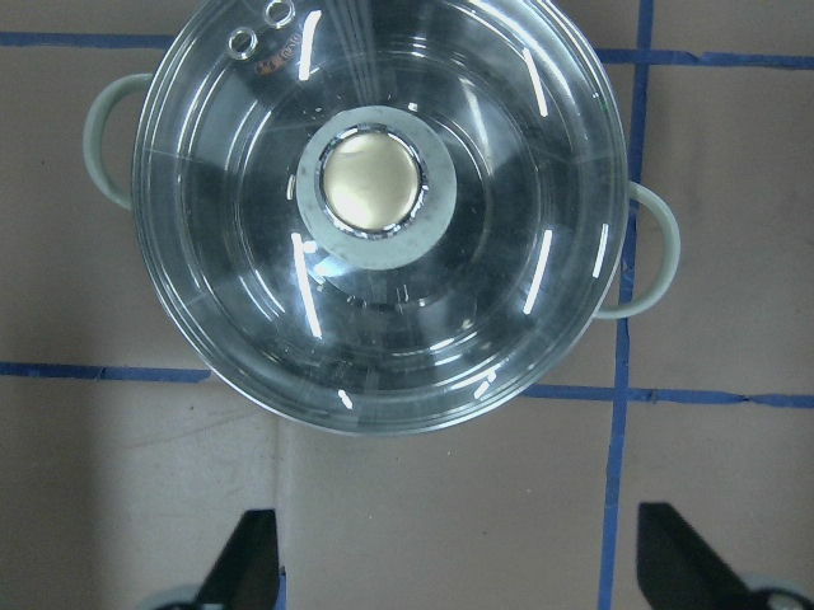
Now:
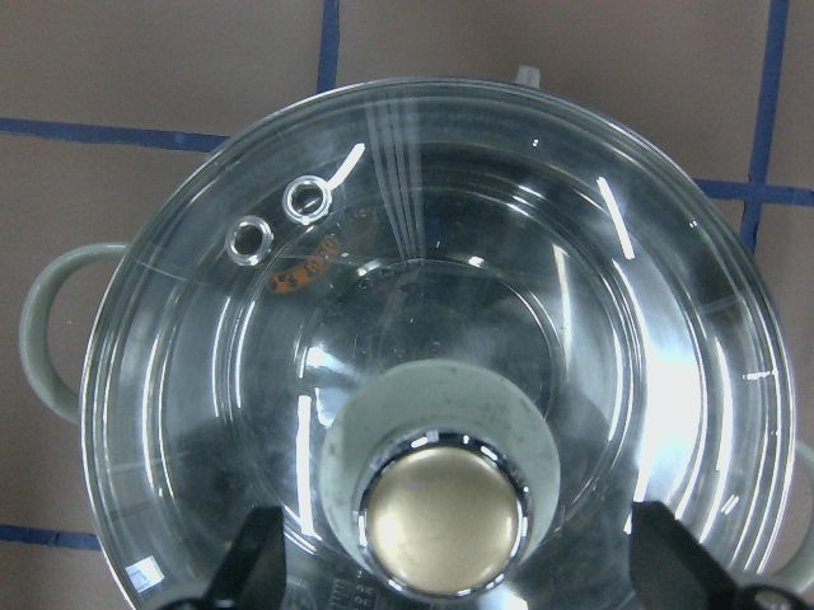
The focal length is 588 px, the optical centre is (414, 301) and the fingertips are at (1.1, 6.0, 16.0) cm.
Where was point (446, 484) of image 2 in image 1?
[370, 153]
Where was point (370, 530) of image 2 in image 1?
[324, 183]
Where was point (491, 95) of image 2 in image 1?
out of view
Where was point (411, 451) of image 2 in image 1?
[350, 134]
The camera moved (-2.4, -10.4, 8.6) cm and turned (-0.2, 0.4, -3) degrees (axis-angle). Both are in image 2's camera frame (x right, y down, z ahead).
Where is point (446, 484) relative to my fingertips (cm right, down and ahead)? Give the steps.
In image 1: (370, 153)
Lens distortion: small
Corrected for the turn = (370, 153) rotated by (0.2, -0.4, 3) degrees = (374, 149)
Shift in y = 149 - 484 = -335 px
Pixels from centre = 149 - 301 = -152 px
Depth = (focal length × move down - pixels from centre × move ahead) / shift = (588 × (-10.4) - (-152) × 8.6) / (-335) = (-6115.2 - (-1307.2)) / (-335) = -4808 / (-335) = 14.4 cm
Right of the camera = (x - centre x) × depth / focal length = (446 - 414) × 14.4 / 588 = 0.8 cm
Down from the camera = (y - centre y) × depth / focal length = (484 - 301) × 14.4 / 588 = 4.5 cm
Offset = (right, down, depth) - fingertips = (0.8, 4.5, 14.4) - (1.1, 6.0, 16.0) = (-0.3, -1.5, -1.6) cm
If I closed now, would that point be between the fingertips? maybe
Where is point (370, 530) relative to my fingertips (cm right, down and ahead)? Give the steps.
In image 1: (324, 183)
Lens distortion: small
Corrected for the turn = (324, 183) rotated by (0.2, -0.4, 3) degrees = (326, 176)
Shift in y = 176 - 530 = -354 px
Pixels from centre = 176 - 301 = -125 px
Depth = (focal length × move down - pixels from centre × move ahead) / shift = (588 × (-10.4) - (-125) × 8.6) / (-354) = (-6115.2 - (-1075)) / (-354) = -5040.2 / (-354) = 14.2 cm
Right of the camera = (x - centre x) × depth / focal length = (370 - 414) × 14.2 / 588 = -1.1 cm
Down from the camera = (y - centre y) × depth / focal length = (530 - 301) × 14.2 / 588 = 5.5 cm
Offset = (right, down, depth) - fingertips = (-1.1, 5.5, 14.2) - (1.1, 6.0, 16.0) = (-2.2, -0.5, -1.8) cm
If I closed now, would that point be between the fingertips? maybe
